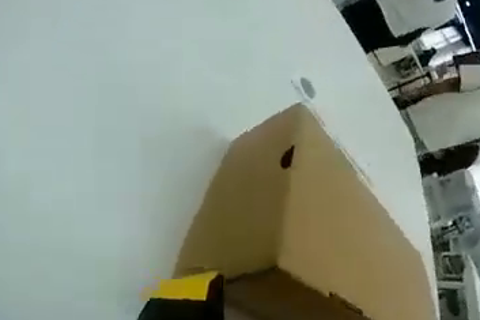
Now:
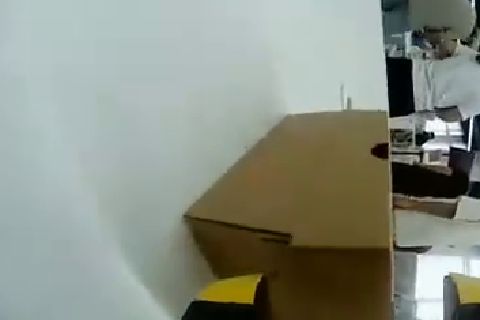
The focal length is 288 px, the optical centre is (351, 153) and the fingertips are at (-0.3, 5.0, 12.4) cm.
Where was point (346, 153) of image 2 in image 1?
[263, 171]
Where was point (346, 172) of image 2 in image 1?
[269, 195]
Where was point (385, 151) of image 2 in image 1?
[290, 157]
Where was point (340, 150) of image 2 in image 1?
[259, 170]
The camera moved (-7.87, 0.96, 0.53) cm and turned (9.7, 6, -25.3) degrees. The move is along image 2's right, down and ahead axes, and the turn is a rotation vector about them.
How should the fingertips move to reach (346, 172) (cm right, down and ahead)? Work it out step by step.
In image 1: (269, 195)
Lens distortion: small
Without the rotation = (269, 195) rotated by (-9.7, -6, 25.3) degrees = (211, 198)
Shift in x = 211 - 346 = -135 px
Pixels from centre = 211 - 351 = -140 px
Depth = (focal length · move right - pixels from centre · move ahead) / shift = (288 · (-7.87) - (-140) · 0.53) / (-135) = (-2266.56 - (-74.2)) / (-135) = -2192.36 / (-135) = 16.2 cm
Right of the camera = (x - centre x) · depth / focal length = (346 - 351) · 16.2 / 288 = -0.3 cm
Down from the camera = (y - centre y) · depth / focal length = (172 - 153) · 16.2 / 288 = 1.1 cm
Offset = (right, down, depth) - fingertips = (-0.3, 1.1, 16.2) - (-0.3, 5.0, 12.4) = (0.0, -3.9, 3.8) cm
Between the fingers? no
